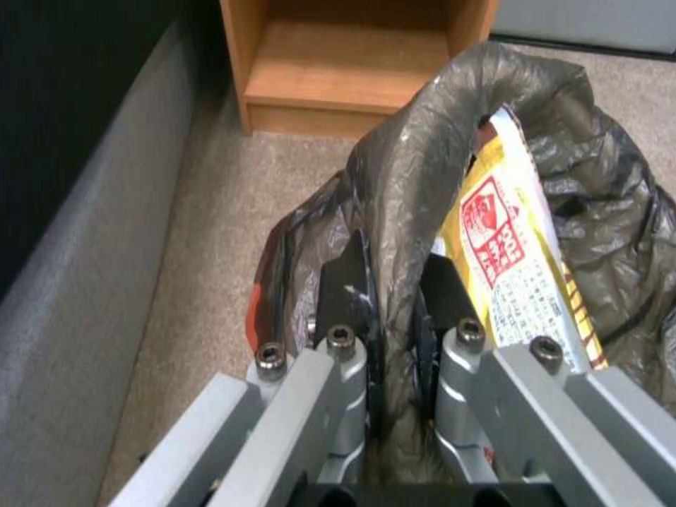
Looking through the camera, the yellow snack wrapper at [521, 268] is about 16 centimeters away.
Point [232, 122] and the dark bag liner at [415, 162] are 59 centimeters apart.
The depth of point [104, 68] is 35 centimeters.
The camera is separated from point [566, 176] by 19 centimeters.
